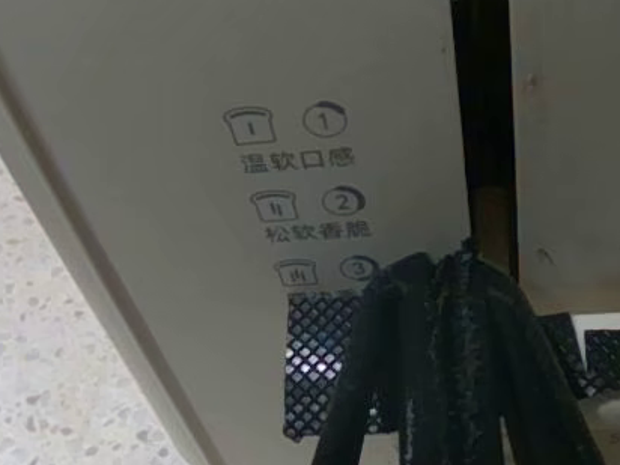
Operator: The spot at x=530, y=196: more than 0.068 metres from the lens or not? Write 1 for yes and 0 for no.
Robot: 1
Operator: Along the viewing direction, how far away is the spot at x=438, y=240?
Robot: 0.118 metres
Operator: Tell me how far into the scene the spot at x=48, y=154 sits, measured from the camera.
Robot: 0.113 metres
Operator: Guess how far the spot at x=181, y=124 is from the lens.
Robot: 0.108 metres
Operator: What's the camera's distance to the spot at x=354, y=29?
Robot: 0.097 metres
Operator: What's the spatial distance between the spot at x=48, y=154 and the spot at x=444, y=172?
Robot: 0.045 metres
Operator: Could you estimate how far the spot at x=265, y=261 is from the camera?
Robot: 0.124 metres
